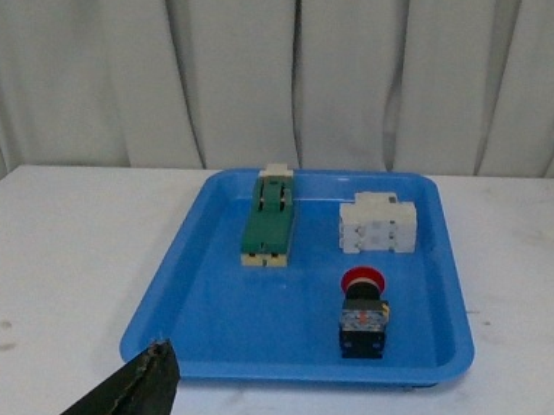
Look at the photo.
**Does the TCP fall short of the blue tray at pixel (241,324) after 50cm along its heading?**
no

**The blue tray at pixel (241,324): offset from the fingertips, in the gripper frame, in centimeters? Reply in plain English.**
Measured from the fingertips in the end effector's frame, the blue tray at pixel (241,324) lies 9.9cm left, 24.5cm down and 30.5cm forward.

